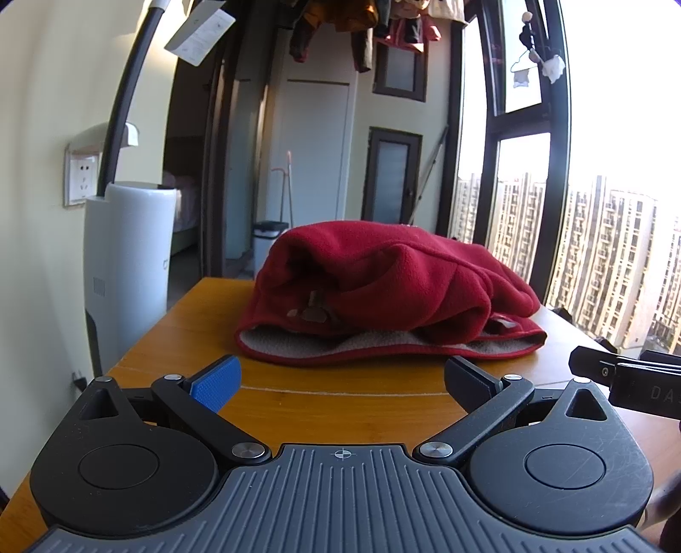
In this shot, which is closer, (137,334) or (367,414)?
(367,414)

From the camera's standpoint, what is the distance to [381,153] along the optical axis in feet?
7.755

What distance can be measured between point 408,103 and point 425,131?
0.886 ft

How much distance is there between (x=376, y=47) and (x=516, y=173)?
1.592 meters

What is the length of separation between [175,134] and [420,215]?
1.990 m

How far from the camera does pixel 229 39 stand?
1.246m

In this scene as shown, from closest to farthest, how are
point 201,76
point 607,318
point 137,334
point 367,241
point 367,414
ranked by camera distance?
point 367,414, point 367,241, point 137,334, point 607,318, point 201,76

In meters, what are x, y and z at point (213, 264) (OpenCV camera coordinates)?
(-0.670, -0.085, 1.602)

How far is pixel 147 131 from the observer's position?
2.071ft

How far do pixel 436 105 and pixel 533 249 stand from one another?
1550mm

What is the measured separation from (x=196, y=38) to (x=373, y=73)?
2.320m

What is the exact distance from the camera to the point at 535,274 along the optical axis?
4.172 ft

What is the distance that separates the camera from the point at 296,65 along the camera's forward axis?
2.080 m

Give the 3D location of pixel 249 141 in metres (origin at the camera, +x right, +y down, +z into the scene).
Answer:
(-0.655, -1.010, 2.111)

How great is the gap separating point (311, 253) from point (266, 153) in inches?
89.38

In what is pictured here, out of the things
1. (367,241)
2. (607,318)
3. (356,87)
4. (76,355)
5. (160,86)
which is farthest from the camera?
(356,87)

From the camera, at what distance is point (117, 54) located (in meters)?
0.404

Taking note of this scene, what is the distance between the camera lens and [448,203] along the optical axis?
7.971ft

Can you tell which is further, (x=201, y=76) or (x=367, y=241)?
(x=201, y=76)

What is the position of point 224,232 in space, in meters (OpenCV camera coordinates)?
(-0.609, -0.252, 1.606)

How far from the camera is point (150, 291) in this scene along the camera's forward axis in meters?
0.376

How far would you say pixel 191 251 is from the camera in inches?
96.44

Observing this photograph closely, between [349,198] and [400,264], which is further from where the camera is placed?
[349,198]
